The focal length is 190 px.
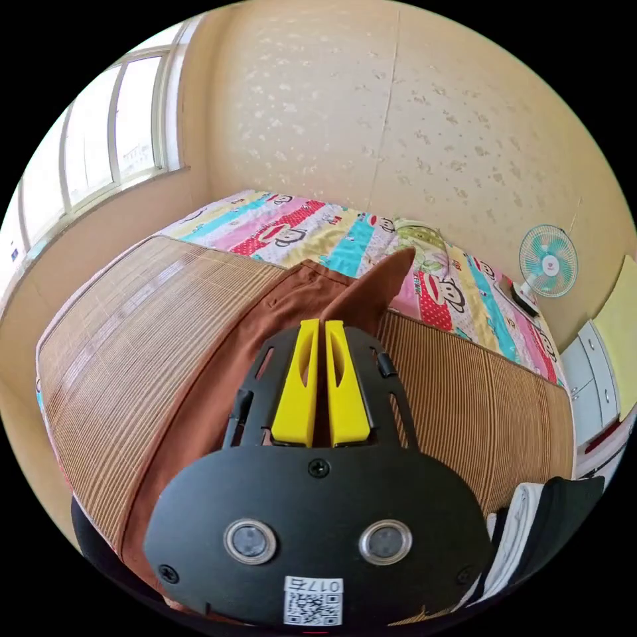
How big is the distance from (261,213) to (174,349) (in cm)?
86.0

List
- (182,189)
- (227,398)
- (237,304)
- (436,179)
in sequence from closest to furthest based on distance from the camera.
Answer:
(227,398)
(237,304)
(436,179)
(182,189)

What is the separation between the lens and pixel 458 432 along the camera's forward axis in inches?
12.13

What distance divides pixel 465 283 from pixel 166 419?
1.153 meters

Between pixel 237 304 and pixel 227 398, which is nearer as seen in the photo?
pixel 227 398

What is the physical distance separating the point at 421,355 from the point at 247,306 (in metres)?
0.457

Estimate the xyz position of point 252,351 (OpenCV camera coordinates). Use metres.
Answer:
(-0.138, 0.049, 0.373)

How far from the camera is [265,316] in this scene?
17.33 inches

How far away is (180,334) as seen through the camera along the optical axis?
15.70 inches

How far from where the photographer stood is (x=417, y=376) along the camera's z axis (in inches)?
15.34

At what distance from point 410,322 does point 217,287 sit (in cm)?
57.3

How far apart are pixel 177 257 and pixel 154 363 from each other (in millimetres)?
488

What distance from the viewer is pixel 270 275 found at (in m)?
0.556

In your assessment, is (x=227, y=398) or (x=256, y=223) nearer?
(x=227, y=398)

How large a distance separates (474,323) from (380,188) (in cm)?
93.8

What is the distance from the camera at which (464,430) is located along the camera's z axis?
31.0cm

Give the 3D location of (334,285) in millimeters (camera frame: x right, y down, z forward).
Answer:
(42, -118, 517)

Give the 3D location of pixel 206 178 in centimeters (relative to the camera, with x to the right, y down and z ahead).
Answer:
(-101.2, -133.6, 118.0)

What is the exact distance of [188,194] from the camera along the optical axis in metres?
1.119

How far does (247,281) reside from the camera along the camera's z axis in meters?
0.535

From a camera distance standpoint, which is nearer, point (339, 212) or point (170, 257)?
point (170, 257)

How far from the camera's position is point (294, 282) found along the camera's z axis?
522mm

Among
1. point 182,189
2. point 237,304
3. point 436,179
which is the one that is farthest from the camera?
point 182,189
